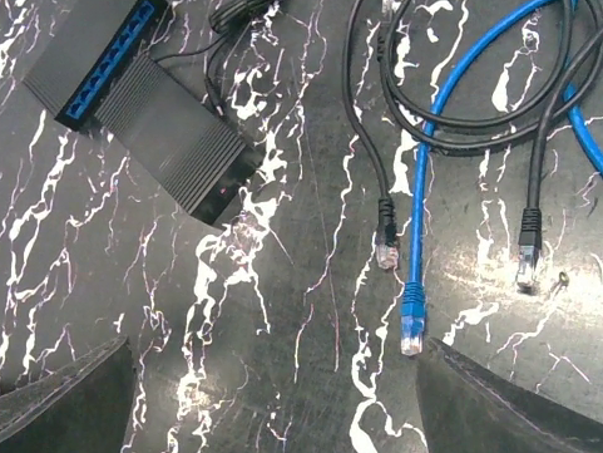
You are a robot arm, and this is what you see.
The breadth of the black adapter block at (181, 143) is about 6 cm.
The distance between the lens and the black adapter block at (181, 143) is 40 cm.
